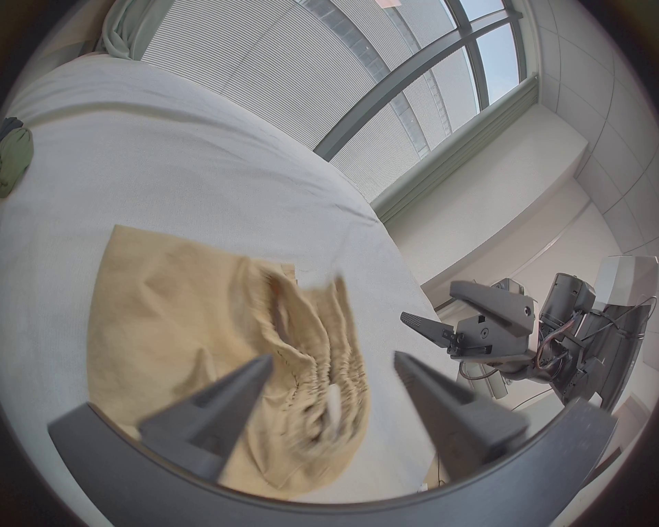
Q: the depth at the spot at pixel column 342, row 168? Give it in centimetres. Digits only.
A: 130.2
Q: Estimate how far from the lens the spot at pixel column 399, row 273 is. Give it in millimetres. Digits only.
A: 705
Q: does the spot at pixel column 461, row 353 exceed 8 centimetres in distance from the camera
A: Yes.
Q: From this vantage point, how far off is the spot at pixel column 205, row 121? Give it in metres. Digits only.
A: 0.330
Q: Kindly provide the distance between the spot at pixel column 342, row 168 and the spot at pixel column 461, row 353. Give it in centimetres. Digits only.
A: 143.0
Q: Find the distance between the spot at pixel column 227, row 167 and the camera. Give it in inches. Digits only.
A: 11.7
